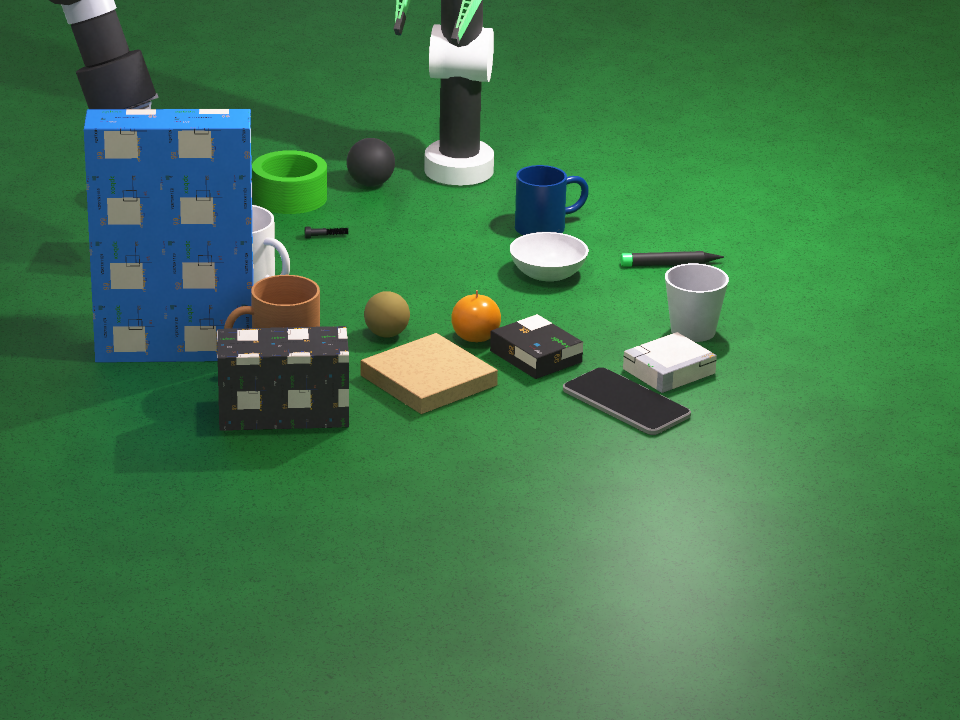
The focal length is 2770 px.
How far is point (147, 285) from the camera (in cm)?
331.2
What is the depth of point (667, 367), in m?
3.326
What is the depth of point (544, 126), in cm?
401.1
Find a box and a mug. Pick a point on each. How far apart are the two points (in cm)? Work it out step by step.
Box: at (669, 362), depth ≈ 333.7 cm
Mug: at (544, 199), depth ≈ 365.9 cm
Offset across the image ≈ 25.8 cm
Depth offset = 365.9 − 333.7 = 32.2 cm
Total distance = √(offset across the image² + depth offset²) = √(25.8² + 32.2²) = 41.3 cm
